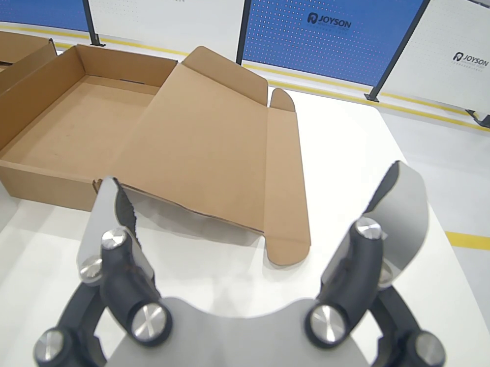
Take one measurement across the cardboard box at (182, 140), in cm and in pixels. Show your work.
Physical size: about 48.0 cm
Edges: (2, 94), (302, 171)
Size in pixels = sqrt((302 - 2)^2 + (171 - 94)^2) = 310 px
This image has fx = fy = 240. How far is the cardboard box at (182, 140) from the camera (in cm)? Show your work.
Distance from the camera = focal length * physical size / size in pixels = 240 * 48.0 / 310 = 37.2 cm
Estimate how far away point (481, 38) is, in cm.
191.0
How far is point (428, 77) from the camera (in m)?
2.23
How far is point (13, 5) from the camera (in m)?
2.12
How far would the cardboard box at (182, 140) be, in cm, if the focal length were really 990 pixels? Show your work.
Distance from the camera = focal length * physical size / size in pixels = 990 * 48.0 / 310 = 153.3 cm
